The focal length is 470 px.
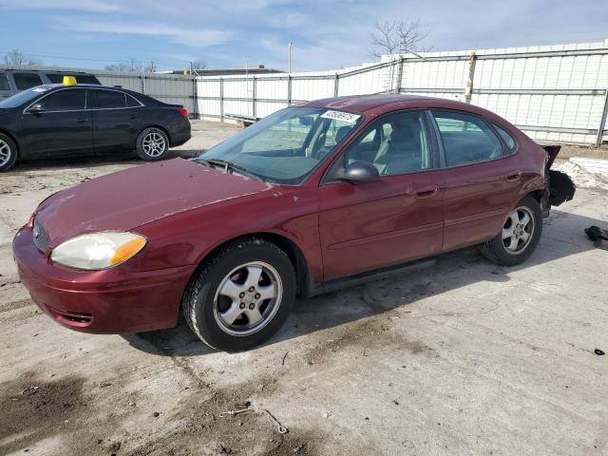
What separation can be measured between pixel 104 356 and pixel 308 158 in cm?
191

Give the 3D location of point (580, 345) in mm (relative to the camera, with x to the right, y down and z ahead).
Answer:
(1909, 809, 3240)

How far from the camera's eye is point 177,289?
8.89 feet

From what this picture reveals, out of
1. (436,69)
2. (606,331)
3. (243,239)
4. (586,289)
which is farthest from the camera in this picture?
(436,69)

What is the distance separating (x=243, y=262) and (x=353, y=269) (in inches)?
36.7

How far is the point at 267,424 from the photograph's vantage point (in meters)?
2.38

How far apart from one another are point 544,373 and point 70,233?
2967 mm

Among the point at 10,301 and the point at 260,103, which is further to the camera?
the point at 260,103

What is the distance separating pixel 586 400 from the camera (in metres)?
2.64

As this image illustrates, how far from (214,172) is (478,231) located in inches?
92.9

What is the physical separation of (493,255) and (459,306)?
1.04 metres

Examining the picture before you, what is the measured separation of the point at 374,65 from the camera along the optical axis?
51.0 feet

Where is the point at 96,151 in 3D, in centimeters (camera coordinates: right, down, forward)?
(-404, -149, 915)

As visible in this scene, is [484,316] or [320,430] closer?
[320,430]

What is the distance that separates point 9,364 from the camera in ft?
9.31

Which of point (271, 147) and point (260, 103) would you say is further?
point (260, 103)

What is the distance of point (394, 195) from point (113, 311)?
6.76 feet

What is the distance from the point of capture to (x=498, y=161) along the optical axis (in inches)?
167

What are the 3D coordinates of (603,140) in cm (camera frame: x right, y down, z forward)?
(727, -213, 1141)

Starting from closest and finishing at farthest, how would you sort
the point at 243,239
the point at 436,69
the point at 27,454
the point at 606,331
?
the point at 27,454, the point at 243,239, the point at 606,331, the point at 436,69

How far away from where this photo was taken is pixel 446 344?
3.19 meters

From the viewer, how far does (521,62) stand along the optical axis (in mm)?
12250

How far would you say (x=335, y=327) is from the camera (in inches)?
133
